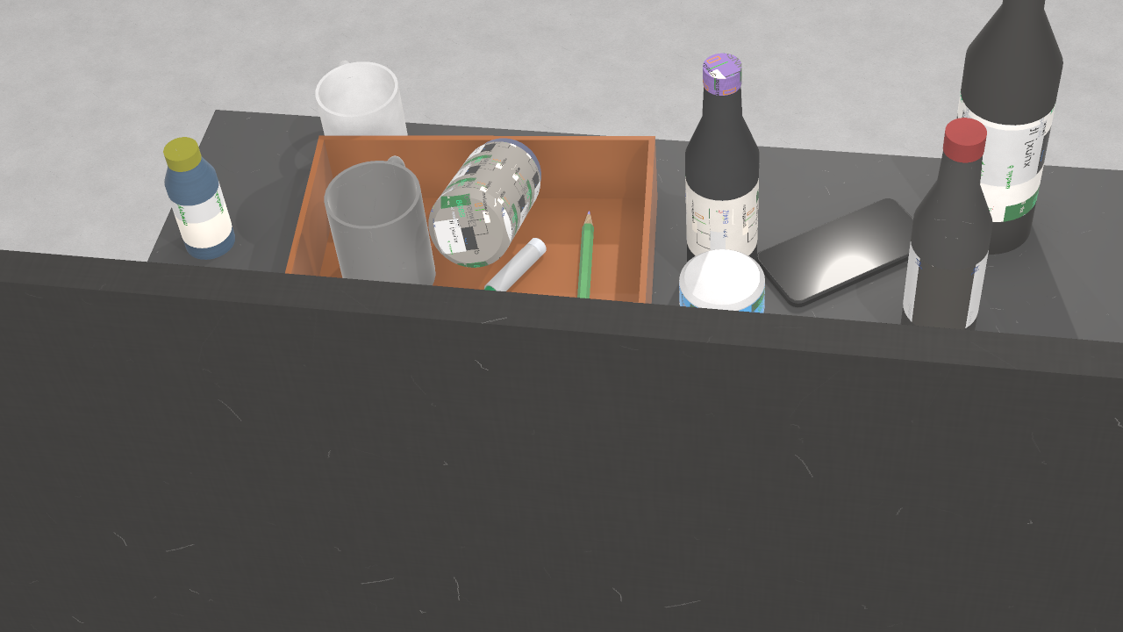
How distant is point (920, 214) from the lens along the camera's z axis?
4.279 feet

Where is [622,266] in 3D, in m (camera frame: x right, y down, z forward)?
(0.053, -0.043, 1.490)

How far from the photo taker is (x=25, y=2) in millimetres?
3044

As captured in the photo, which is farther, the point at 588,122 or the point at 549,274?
the point at 588,122

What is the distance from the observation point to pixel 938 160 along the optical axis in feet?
5.099

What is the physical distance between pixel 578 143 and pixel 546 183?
0.191ft

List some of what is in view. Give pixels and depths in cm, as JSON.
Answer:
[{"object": "phone", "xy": [839, 253], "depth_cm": 147.5}]

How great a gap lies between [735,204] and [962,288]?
7.58 inches

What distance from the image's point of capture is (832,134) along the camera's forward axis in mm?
2673

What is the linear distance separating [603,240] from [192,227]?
1.190ft

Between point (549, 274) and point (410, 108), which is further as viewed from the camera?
point (410, 108)

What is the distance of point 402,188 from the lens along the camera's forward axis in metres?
1.464

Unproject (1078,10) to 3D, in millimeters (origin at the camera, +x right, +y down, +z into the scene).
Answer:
(859, -508, 2831)

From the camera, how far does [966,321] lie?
1.362 metres

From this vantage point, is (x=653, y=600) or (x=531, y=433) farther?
(x=653, y=600)

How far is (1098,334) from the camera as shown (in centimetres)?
140.6

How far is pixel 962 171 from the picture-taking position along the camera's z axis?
125.3cm

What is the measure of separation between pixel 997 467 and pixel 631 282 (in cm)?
71.9
